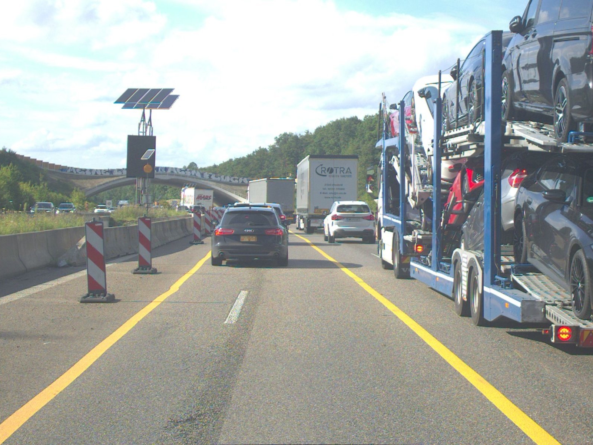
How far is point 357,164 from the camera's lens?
64952mm

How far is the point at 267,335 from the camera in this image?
14.7m

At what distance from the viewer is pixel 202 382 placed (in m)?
10.8

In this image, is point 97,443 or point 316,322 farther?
point 316,322

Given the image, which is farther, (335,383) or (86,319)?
(86,319)

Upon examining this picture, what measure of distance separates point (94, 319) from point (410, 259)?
10.7 metres

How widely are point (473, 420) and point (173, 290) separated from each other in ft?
43.5

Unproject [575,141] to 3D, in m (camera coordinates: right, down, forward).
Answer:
(2.77, -0.80, 12.59)

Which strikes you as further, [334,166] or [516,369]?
[334,166]

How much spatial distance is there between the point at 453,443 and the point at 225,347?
5.40 m

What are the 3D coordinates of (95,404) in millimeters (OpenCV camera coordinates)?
(-1532, 1373, 9683)

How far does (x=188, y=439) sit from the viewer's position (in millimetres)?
8268

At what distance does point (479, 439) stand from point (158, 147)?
5460cm

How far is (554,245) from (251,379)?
407 cm

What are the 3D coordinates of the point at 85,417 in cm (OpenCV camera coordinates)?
(-151, 139, 909)

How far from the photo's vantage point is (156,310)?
58.3 feet

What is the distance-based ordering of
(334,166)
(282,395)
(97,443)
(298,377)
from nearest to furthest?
(97,443) < (282,395) < (298,377) < (334,166)

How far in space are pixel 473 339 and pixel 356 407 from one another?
206 inches

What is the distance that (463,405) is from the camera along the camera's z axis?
31.7ft

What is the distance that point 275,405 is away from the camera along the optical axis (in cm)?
966

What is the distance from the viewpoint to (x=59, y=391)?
1026 centimetres

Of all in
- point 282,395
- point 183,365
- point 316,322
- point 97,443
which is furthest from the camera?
point 316,322

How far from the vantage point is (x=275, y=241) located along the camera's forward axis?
1162 inches
